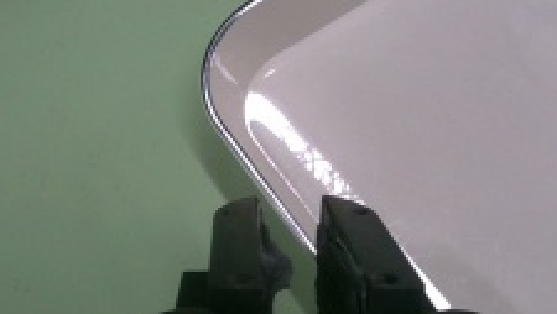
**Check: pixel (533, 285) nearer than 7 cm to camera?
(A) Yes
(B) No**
B

